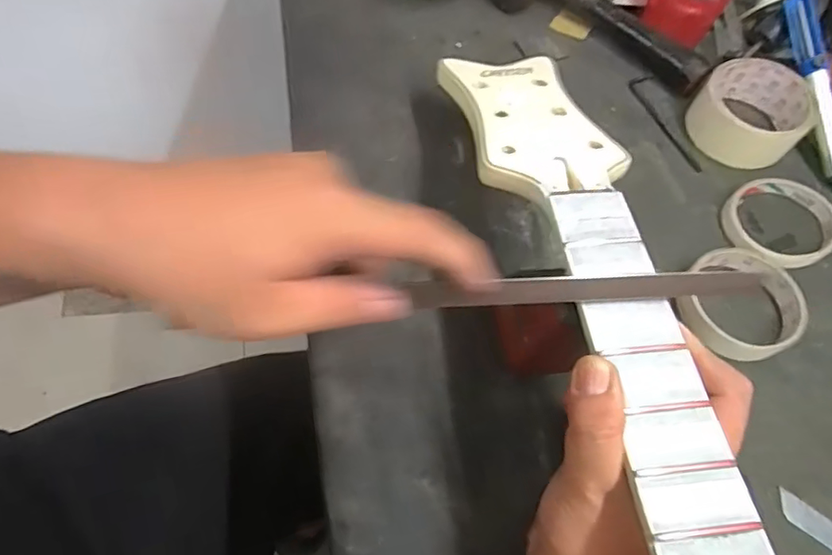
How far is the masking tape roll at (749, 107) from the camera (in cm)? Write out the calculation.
Edges: (683, 117), (815, 117)
Physical size ~ 11.3 cm
Apparent size = 815 - 683 = 132 px
Focal length ~ 520 px
Distance = focal length * physical size / apparent size = 520 * 11.3 / 132 = 44.5 cm
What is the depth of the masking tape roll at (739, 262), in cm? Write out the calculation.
Edges: (675, 305), (806, 305)
Physical size ~ 9.6 cm
Apparent size = 806 - 675 = 131 px
Distance = focal length * physical size / apparent size = 520 * 9.6 / 131 = 38.1 cm
